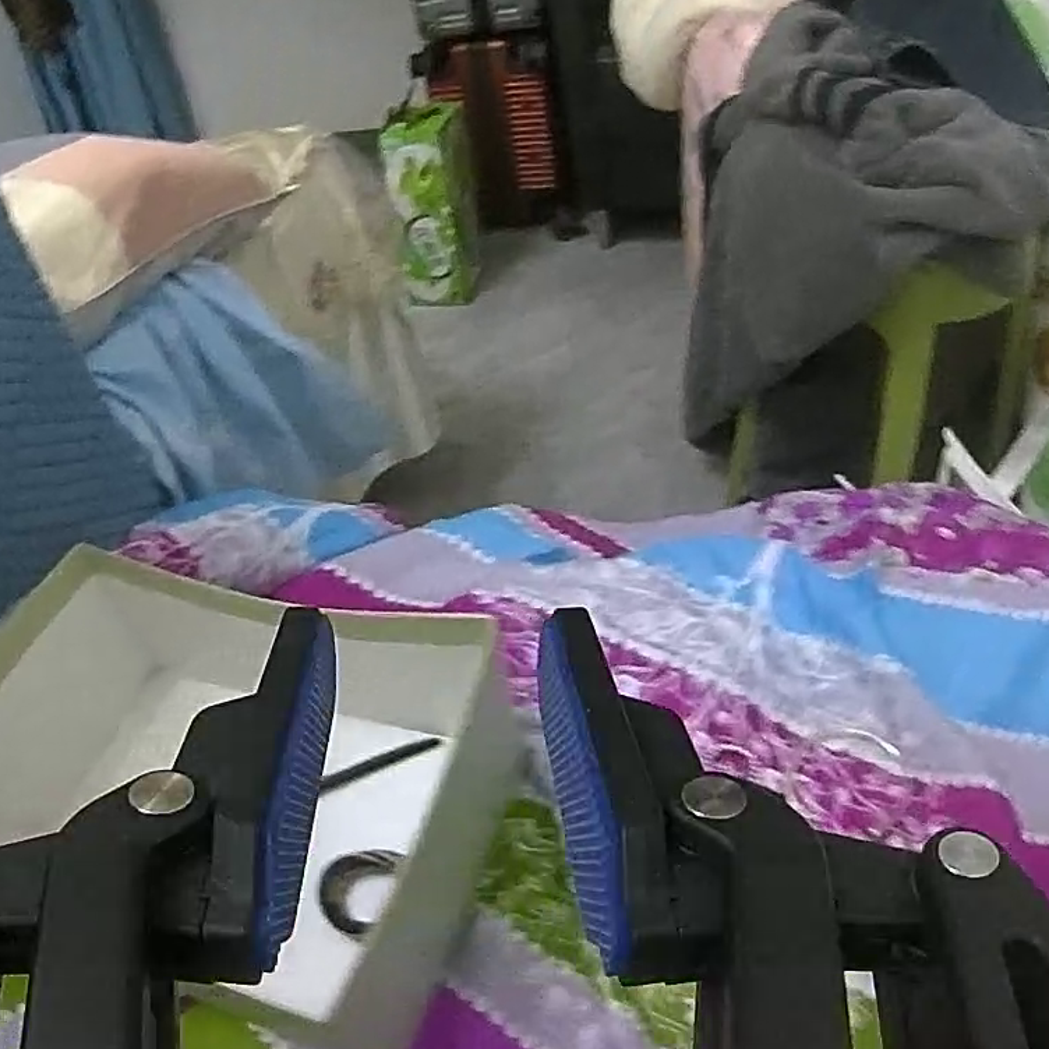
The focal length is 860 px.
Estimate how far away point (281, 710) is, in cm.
9.4
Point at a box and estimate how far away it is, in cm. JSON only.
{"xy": [427, 145], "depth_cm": 142.6}
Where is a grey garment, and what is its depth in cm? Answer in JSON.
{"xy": [846, 163], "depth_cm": 67.0}
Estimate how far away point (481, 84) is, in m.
1.606
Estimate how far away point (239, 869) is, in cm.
7.0
